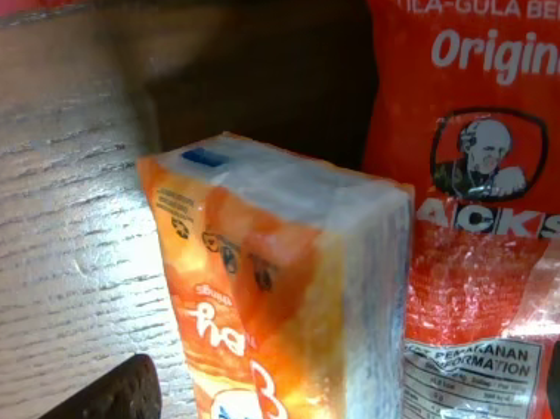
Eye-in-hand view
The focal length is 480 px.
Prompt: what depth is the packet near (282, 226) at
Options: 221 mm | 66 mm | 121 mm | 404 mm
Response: 66 mm

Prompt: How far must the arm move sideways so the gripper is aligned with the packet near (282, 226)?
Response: left 8 mm

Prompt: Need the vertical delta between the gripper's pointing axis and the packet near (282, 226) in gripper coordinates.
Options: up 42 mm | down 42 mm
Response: up 42 mm

